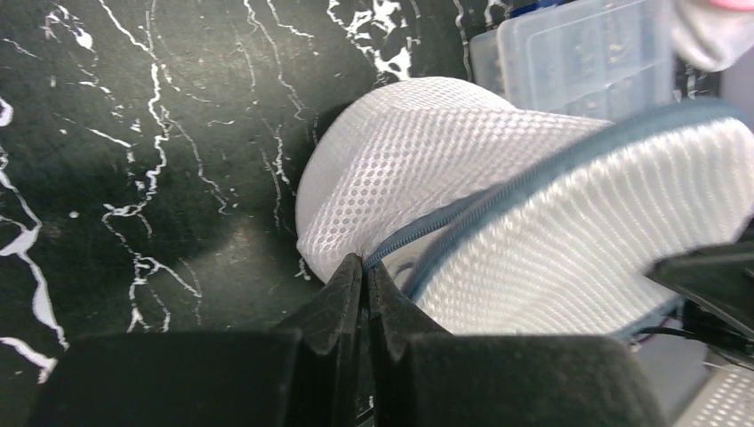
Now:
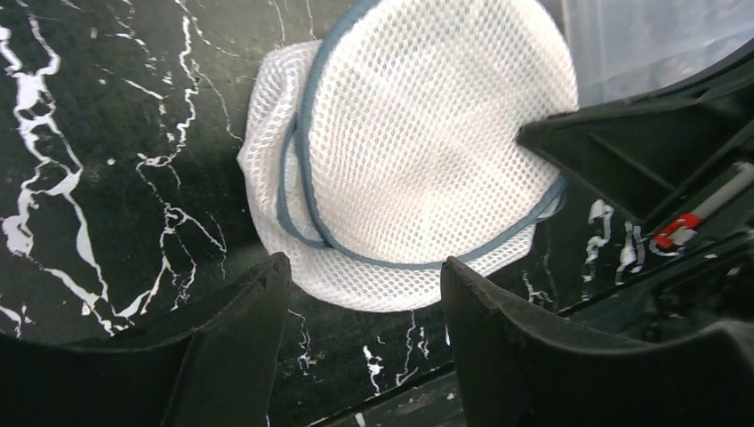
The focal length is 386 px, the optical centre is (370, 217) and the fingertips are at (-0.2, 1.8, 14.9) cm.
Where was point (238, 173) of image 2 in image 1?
[213, 219]
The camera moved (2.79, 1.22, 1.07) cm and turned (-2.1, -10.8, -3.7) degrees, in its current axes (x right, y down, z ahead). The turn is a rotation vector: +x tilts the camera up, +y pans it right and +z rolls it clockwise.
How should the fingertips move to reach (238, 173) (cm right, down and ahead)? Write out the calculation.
Match in image 1: (213, 219)
Lens distortion: small
With the camera's turn undone = (213, 219) rotated by (2.1, 10.8, 3.7) degrees = (293, 198)
Disparity in x = 293 − 238 = 55 px
Pixels from centre = 293 − 370 = -77 px
Depth = (focal length × move right − pixels from centre × move ahead) ÷ disparity = (386 × 2.79 − (-77) × 1.07) ÷ 55 = (1076.94 − (-82.39)) ÷ 55 = 1159.33 ÷ 55 = 21.1 cm
Right of the camera = (x − centre x) × depth ÷ focal length = (238 − 370) × 21.1 ÷ 386 = -7.2 cm
Down from the camera = (y − centre y) × depth ÷ focal length = (173 − 217) × 21.1 ÷ 386 = -2.4 cm
From the fingertips = (right, down, depth) − fingertips = (-7.2, -2.4, 21.1) − (-0.2, 1.8, 14.9) = (-7.0, -4.2, 6.2) cm
Between the fingers? no
